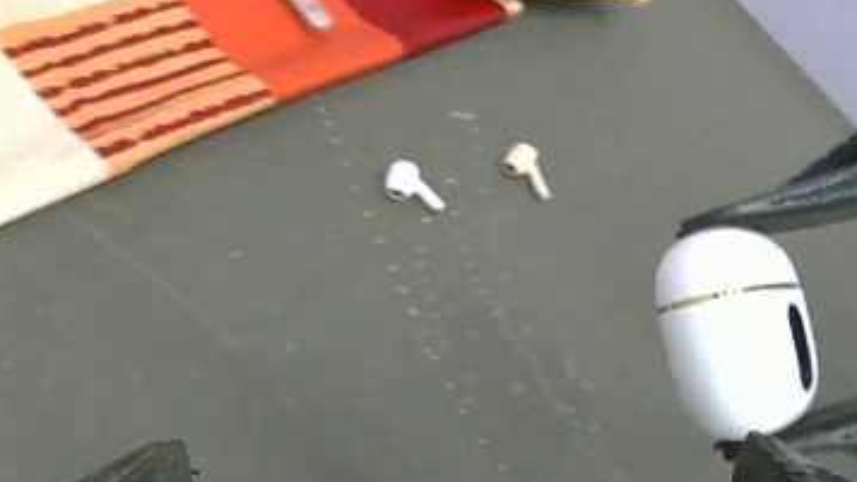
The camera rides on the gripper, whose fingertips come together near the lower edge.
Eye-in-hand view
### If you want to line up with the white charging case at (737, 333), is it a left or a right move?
right

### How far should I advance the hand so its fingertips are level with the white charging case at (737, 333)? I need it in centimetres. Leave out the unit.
3.8

